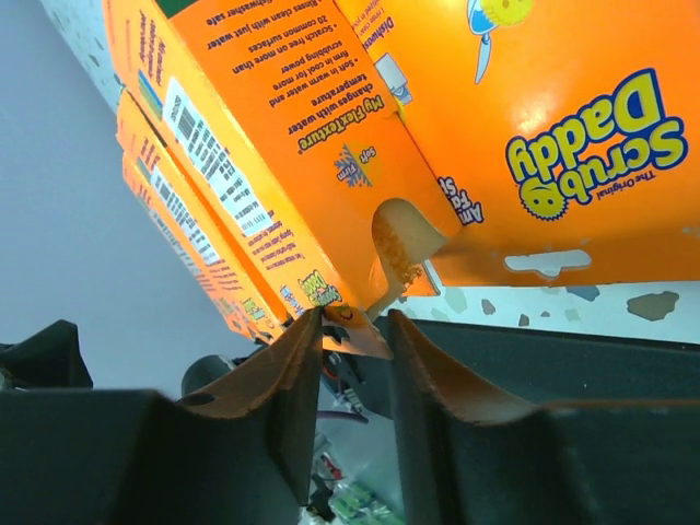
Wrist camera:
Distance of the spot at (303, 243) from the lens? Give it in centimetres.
12 centimetres, roughly.
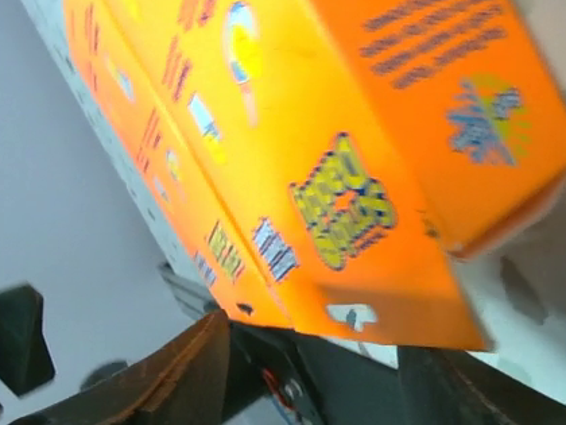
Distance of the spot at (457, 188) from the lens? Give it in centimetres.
9 centimetres, roughly.
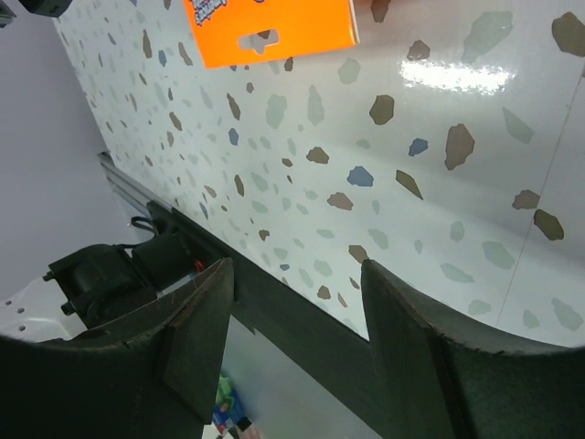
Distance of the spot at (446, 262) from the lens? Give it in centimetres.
18 centimetres, roughly.
